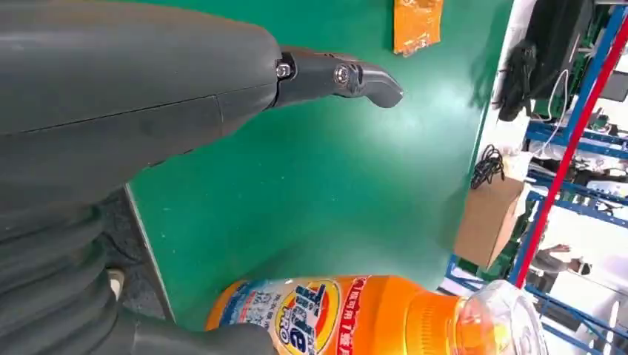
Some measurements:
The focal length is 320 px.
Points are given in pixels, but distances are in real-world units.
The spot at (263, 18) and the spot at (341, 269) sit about 38 cm from each other.
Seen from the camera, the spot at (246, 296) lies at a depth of 31 cm.
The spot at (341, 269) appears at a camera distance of 52 cm.
